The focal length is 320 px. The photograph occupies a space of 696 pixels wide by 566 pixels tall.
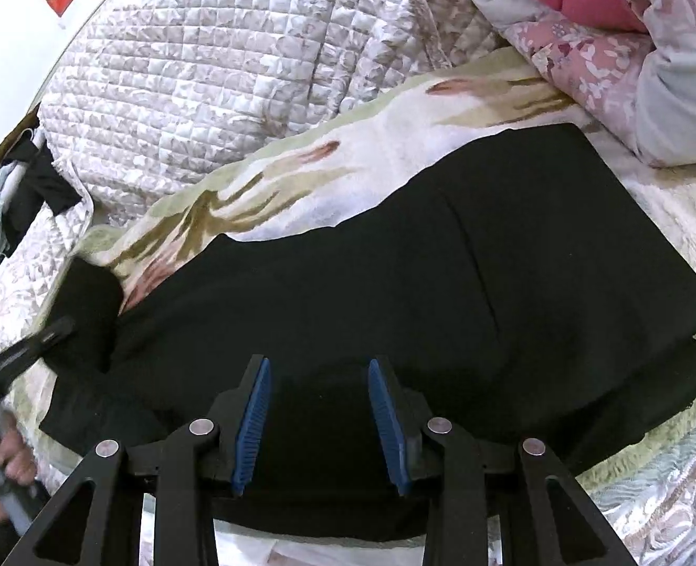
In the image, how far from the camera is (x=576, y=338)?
0.096 meters

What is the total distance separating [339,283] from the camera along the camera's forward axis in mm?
180

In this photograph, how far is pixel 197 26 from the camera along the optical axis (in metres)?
0.360

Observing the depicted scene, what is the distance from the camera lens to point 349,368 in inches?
5.64

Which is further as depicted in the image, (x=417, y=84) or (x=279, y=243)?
(x=417, y=84)

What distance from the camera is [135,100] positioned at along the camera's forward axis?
441 mm

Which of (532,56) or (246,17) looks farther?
(246,17)

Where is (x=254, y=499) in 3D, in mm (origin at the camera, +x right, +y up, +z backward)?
(-42, -105, -126)

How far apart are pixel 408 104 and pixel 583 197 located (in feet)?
0.833

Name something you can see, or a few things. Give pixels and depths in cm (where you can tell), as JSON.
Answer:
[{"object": "quilted white cover", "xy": [225, 62], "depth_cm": 40.3}, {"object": "cream floral blanket", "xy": [346, 162], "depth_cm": 31.1}, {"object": "pink floral duvet", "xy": [598, 56]}]

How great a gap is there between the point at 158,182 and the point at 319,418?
59.7 centimetres

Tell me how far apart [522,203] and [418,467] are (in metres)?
0.127

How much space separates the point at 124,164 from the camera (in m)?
0.510

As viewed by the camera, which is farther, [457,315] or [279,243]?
[279,243]

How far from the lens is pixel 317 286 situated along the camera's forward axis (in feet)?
0.614

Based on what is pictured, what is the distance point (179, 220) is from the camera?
1.491 feet

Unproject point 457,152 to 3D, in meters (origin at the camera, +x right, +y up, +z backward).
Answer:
(0.070, 0.081, -0.182)

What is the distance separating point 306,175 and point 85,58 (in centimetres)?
61.4
